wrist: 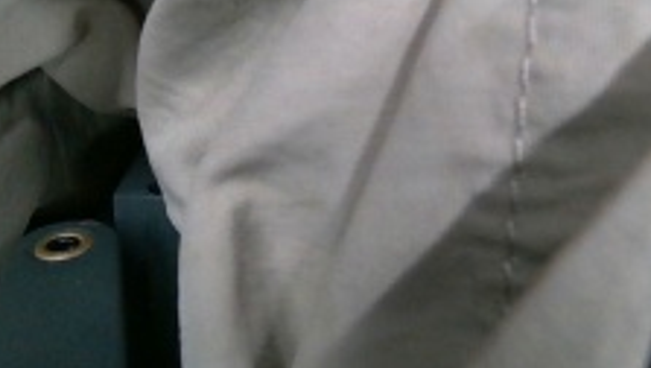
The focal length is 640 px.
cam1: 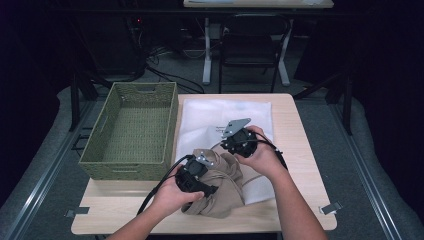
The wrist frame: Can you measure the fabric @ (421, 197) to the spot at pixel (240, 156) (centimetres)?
2.0 centimetres
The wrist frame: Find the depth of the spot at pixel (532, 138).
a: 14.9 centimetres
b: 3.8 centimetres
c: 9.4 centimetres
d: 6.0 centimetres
d
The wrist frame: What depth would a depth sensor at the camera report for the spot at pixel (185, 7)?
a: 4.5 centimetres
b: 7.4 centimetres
b
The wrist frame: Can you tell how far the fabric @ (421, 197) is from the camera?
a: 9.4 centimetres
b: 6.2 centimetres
b
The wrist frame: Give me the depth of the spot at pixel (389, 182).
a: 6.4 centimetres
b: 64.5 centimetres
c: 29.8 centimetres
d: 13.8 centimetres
a
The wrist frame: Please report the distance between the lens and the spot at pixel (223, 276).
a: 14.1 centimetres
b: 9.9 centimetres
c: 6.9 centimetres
c
